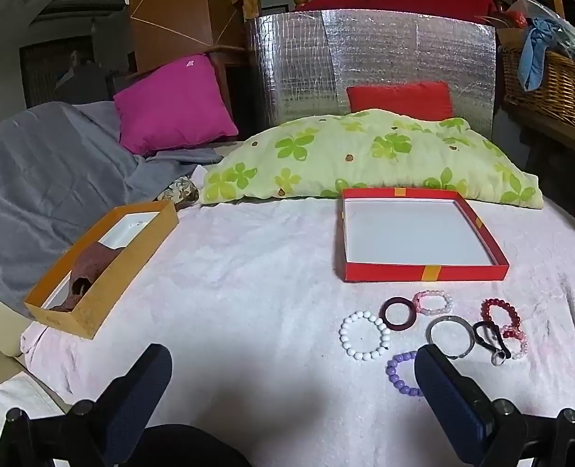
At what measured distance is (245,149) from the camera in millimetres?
738

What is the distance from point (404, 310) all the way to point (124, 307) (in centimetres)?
43.9

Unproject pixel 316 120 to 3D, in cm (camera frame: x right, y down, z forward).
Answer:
(7.9, -31.9, 75.4)

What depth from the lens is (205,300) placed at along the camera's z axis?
1.324ft

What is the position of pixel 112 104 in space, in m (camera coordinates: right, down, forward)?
(-0.699, -0.542, 0.902)

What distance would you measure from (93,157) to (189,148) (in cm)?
32.3

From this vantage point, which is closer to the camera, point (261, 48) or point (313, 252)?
point (313, 252)

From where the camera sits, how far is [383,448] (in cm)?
20.2

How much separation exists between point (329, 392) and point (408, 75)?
3.778ft

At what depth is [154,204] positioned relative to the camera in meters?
0.631

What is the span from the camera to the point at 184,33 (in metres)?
0.849

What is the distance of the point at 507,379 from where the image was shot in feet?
0.728

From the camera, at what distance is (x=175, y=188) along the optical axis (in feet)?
2.331

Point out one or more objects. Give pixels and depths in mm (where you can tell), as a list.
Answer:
- green floral pillow (376,156): 607 mm
- grey open bangle (451,335)
- dark red bead bracelet (501,313)
- dark maroon ring (399,314)
- purple bead bracelet (401,373)
- white bead bracelet (364,335)

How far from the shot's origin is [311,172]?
63.0 centimetres

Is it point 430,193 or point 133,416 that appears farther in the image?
point 430,193

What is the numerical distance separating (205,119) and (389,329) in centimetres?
81.7

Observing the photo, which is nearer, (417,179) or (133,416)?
(133,416)
